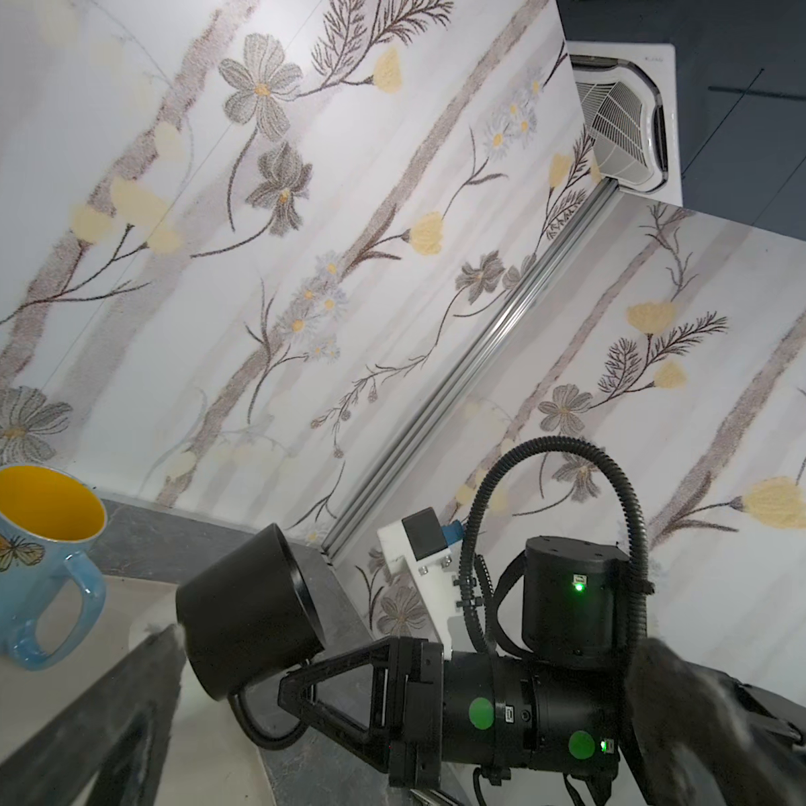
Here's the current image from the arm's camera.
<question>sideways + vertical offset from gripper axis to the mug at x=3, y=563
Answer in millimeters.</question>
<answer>left by 276, down by 147</answer>
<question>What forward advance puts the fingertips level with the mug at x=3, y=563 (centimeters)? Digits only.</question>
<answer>17.2</answer>
